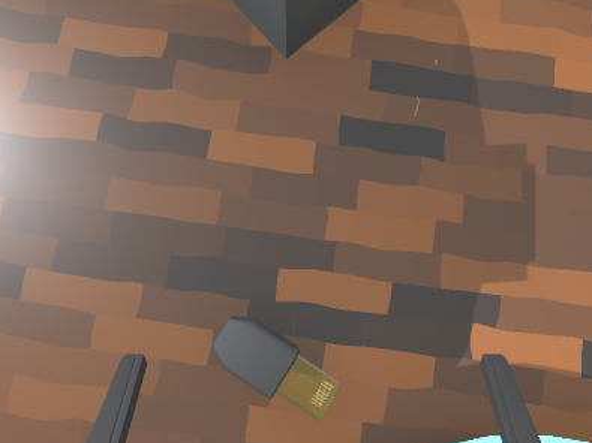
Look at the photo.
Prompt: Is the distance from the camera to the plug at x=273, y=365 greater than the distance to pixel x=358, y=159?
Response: no

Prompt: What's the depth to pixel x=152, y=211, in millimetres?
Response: ~161 millimetres

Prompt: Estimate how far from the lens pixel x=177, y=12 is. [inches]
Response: ~7 inches

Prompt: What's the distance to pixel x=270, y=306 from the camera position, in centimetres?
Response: ~16 centimetres

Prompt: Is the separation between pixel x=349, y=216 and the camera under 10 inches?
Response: yes

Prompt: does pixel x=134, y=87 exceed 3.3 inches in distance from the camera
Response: yes

